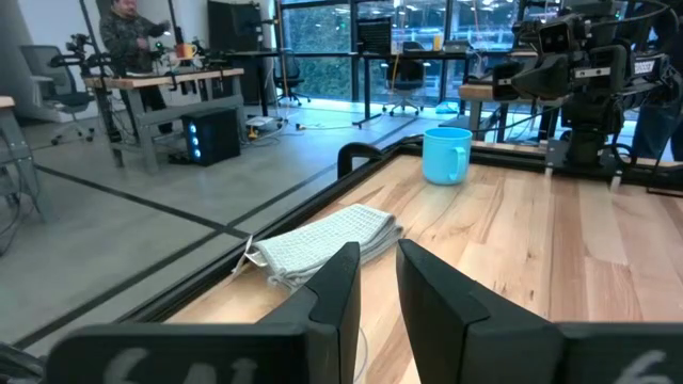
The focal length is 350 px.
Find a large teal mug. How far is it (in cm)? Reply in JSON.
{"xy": [446, 144], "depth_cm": 59.2}
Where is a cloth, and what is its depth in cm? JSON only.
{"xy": [297, 251], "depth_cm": 40.6}
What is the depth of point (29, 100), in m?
4.563
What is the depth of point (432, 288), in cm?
7.3
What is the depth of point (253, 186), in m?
2.934
